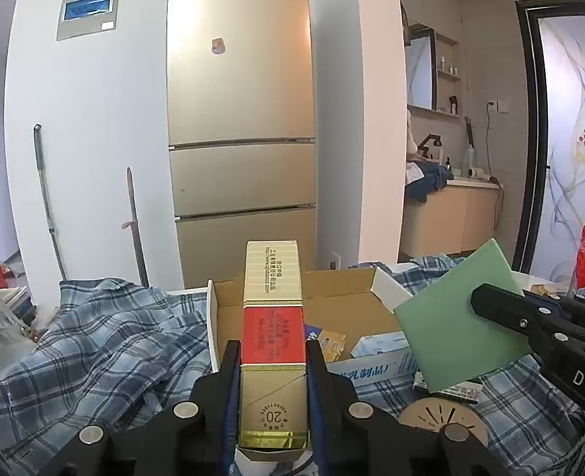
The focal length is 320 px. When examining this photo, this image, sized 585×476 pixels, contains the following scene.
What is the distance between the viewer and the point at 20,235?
48.68 inches

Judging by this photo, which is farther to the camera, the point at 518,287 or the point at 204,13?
the point at 204,13

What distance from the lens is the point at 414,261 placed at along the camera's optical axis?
1.988 ft

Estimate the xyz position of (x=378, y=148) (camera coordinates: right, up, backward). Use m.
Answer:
(0.378, 0.397, -1.329)

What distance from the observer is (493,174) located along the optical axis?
1855 millimetres

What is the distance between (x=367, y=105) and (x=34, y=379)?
138.7cm

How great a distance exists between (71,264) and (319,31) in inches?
72.62

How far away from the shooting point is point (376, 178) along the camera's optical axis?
53.70 inches

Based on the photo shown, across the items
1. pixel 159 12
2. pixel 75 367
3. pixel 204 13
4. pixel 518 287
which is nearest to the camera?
pixel 518 287

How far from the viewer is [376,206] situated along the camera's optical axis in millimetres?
1403

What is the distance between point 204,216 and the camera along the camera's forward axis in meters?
1.08

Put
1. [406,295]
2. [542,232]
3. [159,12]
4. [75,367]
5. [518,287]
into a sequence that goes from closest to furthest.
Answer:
[518,287] → [75,367] → [406,295] → [159,12] → [542,232]

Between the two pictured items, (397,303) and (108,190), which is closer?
(397,303)

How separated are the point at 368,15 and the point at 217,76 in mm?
770

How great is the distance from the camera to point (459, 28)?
177.0 cm

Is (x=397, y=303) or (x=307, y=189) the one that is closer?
(x=397, y=303)

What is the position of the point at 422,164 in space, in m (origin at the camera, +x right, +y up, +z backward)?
(0.642, 0.371, -1.457)

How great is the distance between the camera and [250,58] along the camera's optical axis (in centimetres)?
98.3

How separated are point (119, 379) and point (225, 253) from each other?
3.005ft

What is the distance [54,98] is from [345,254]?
5.570ft

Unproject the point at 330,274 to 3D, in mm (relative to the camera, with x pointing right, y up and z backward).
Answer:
(53, -51, -439)

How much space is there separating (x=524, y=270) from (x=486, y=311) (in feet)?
7.02

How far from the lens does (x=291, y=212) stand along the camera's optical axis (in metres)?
1.19
